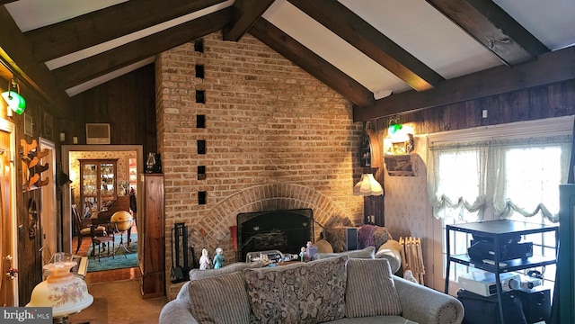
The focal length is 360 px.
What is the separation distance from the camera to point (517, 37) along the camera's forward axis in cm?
300

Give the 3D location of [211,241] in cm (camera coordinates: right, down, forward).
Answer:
(-101, 106, 473)

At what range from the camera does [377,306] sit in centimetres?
277

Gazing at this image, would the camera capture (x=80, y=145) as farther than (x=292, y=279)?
Yes

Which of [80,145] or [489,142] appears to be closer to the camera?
[489,142]

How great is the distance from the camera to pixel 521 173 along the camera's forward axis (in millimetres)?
3398

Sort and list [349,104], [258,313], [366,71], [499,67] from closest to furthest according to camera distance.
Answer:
[258,313], [499,67], [366,71], [349,104]

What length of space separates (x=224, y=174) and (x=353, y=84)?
2.23 metres

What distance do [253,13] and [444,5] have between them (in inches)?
79.1

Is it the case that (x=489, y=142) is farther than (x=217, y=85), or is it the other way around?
(x=217, y=85)

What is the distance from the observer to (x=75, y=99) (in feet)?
16.6

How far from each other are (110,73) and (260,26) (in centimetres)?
212

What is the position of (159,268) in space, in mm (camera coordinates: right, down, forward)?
(-1695, 1409, 4707)

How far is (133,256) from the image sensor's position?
6.71 m

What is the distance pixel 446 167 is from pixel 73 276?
12.8ft

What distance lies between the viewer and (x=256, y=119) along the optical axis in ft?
16.5

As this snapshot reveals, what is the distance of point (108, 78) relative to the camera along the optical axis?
512 cm

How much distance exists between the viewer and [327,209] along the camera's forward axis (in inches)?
213

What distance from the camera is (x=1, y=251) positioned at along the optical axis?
2.49 metres

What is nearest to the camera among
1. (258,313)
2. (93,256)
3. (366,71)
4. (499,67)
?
(258,313)

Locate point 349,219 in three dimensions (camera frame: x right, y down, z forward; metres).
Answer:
(0.98, 0.89, 5.57)

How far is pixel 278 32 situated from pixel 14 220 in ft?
11.7

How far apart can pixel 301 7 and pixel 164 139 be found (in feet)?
7.55
